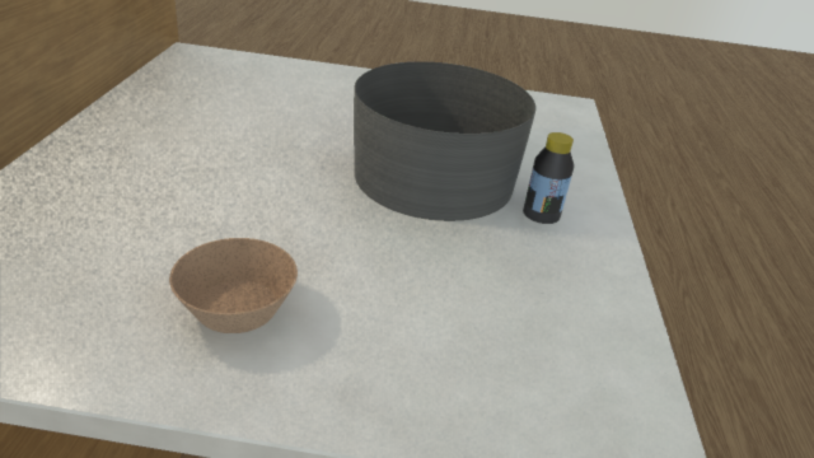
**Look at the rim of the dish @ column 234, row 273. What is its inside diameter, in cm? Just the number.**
10.9

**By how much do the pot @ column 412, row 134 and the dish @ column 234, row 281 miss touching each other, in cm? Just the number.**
18.1

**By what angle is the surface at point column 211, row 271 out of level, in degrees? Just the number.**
63

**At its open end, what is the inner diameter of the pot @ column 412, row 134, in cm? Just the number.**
22.1

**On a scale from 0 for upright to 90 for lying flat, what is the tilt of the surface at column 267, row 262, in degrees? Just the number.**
26

